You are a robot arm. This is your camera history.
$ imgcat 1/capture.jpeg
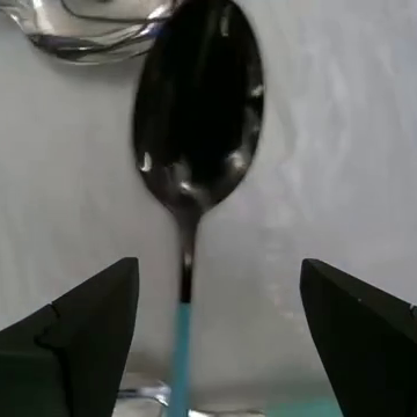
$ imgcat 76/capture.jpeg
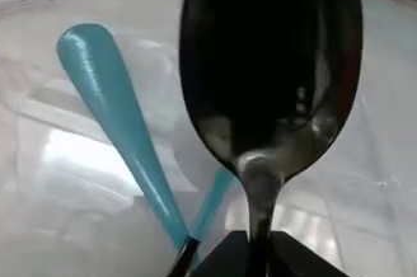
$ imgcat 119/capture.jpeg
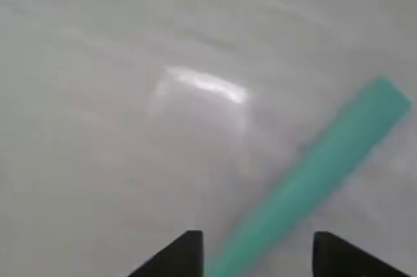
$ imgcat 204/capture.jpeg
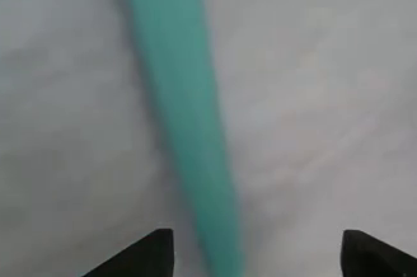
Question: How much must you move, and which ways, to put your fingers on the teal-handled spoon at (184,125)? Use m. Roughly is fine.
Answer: Move 0.02 m to the left, 0.03 m up and 0.01 m forward.

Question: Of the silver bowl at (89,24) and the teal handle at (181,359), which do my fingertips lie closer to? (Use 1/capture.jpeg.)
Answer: The nearer one: the teal handle.

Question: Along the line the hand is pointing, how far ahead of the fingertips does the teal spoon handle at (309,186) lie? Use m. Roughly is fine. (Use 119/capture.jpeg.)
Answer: Approximately 0.07 m.

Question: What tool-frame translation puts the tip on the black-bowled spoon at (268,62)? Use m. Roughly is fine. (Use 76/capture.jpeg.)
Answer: The black-bowled spoon at (268,62) is 0.00 m to the right, 0.05 m up and 0.02 m forward.

